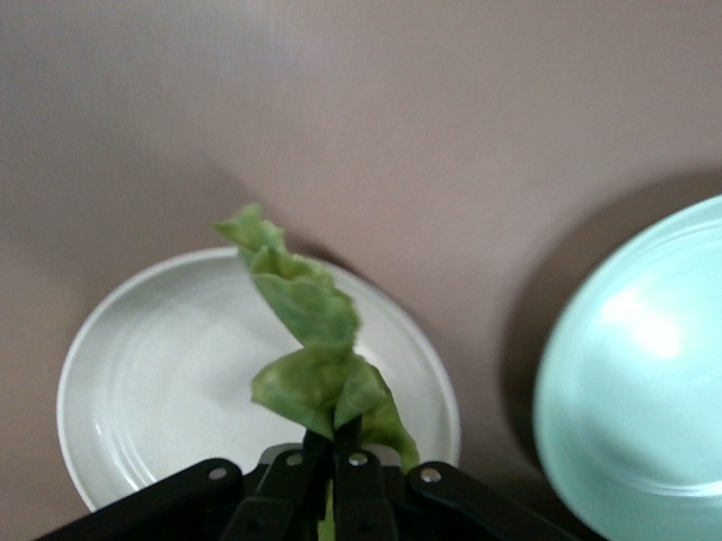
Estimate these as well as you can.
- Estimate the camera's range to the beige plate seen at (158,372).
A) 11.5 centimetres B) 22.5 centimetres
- B
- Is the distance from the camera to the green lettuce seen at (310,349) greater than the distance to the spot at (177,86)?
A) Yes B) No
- B
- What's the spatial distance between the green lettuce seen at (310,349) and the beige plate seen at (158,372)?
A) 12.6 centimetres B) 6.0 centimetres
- A
